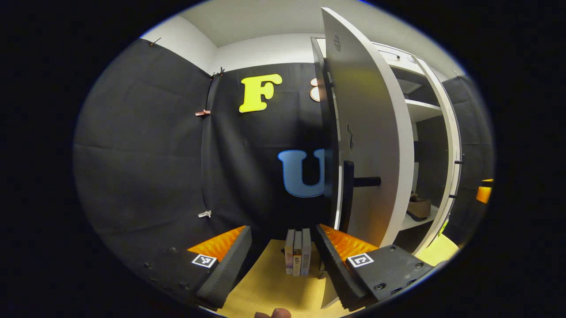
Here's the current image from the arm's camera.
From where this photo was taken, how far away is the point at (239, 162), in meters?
0.841 m.
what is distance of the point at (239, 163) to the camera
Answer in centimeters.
84.1 cm.
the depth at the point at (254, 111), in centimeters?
84.6 cm.
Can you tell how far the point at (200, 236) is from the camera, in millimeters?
645 mm.
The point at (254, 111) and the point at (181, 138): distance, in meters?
0.486 m.
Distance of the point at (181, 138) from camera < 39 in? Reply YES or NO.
YES.
